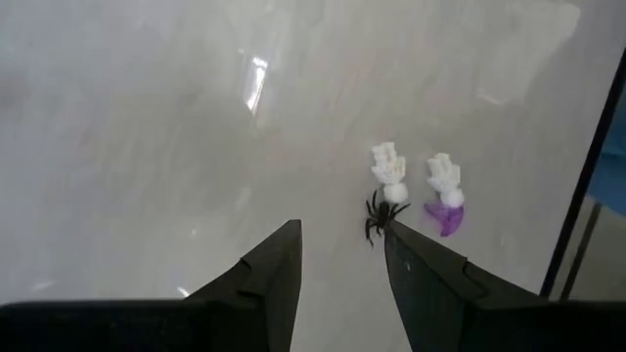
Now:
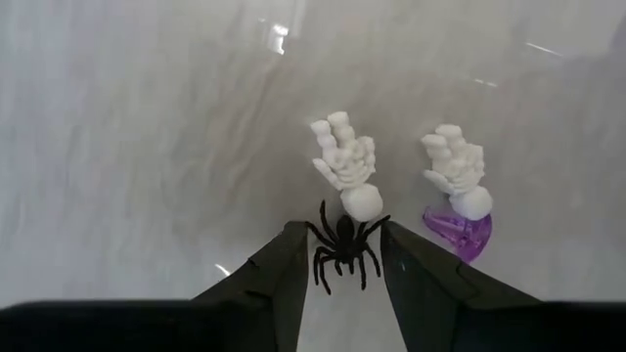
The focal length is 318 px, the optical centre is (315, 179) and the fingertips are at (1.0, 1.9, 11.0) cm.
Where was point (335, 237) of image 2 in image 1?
[378, 213]
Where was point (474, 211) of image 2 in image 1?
[454, 203]
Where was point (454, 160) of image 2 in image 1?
[444, 173]
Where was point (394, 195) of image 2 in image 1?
[411, 189]
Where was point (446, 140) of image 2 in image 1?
[441, 161]
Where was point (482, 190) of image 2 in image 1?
[459, 190]
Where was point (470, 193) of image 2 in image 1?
[452, 192]
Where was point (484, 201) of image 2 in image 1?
[459, 197]
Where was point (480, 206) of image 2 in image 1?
[457, 200]
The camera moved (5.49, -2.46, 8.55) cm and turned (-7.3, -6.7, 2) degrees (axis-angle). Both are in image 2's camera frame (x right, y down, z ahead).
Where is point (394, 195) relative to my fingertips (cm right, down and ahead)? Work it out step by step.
Same point in image 1: (411, 189)
Lens distortion: small
With the camera's turn undone = (411, 189) rotated by (7.3, 6.7, -2) degrees = (453, 144)
Parallax in x = 453 - 394 = 59 px
Pixels from centre = 453 - 315 = 138 px
Depth = (focal length × move right - pixels from centre × move ahead) / parallax = (318 × 5.49 - 138 × 8.55) / 59 = (1745.82 - 1179.9) / 59 = 565.92 / 59 = 9.6 cm
Right of the camera = (x - centre x) × depth / focal length = (394 - 315) × 9.6 / 318 = 2.4 cm
Down from the camera = (y - centre y) × depth / focal length = (195 - 179) × 9.6 / 318 = 0.5 cm
Offset = (right, down, depth) - fingertips = (2.4, 0.5, 9.6) - (1.0, 1.9, 11.0) = (1.4, -1.4, -1.4) cm
Between the fingers? maybe
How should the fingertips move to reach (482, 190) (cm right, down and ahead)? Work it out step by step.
Same point in image 1: (459, 190)
Lens distortion: small
With the camera's turn undone = (459, 190) rotated by (7.3, 6.7, -2) degrees = (507, 143)
Parallax in y = 143 - 190 = -47 px
Pixels from centre = 143 - 179 = -36 px
Depth = (focal length × move down - pixels from centre × move ahead) / parallax = (318 × (-2.46) - (-36) × 8.55) / (-47) = (-782.28 - (-307.8)) / (-47) = -474.48 / (-47) = 10.1 cm
Right of the camera = (x - centre x) × depth / focal length = (482 - 315) × 10.1 / 318 = 5.3 cm
Down from the camera = (y - centre y) × depth / focal length = (190 - 179) × 10.1 / 318 = 0.3 cm
Offset = (right, down, depth) - fingertips = (5.3, 0.3, 10.1) - (1.0, 1.9, 11.0) = (4.3, -1.6, -0.9) cm
Between the fingers? maybe
